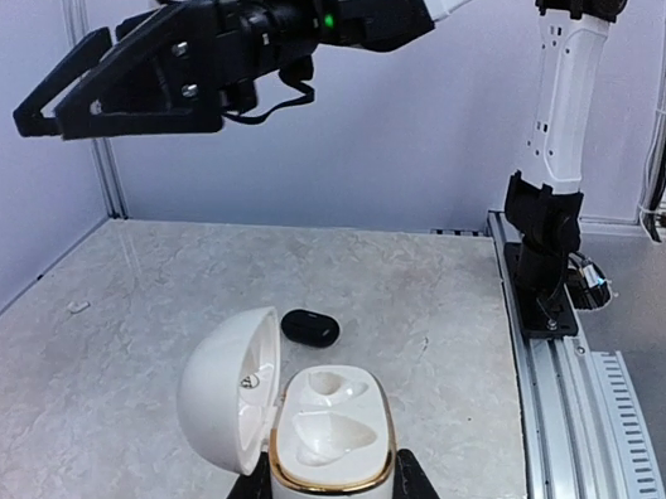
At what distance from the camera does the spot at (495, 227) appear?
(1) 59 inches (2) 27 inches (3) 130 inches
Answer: (2)
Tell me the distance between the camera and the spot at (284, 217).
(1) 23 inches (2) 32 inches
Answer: (2)
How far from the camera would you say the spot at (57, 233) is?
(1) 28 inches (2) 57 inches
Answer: (1)
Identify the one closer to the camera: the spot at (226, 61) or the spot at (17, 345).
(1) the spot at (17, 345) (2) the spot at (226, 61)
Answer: (2)
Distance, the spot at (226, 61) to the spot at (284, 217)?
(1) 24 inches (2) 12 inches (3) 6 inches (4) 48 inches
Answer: (1)
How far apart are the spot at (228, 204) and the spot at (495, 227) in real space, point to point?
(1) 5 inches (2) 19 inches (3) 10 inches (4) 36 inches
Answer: (2)
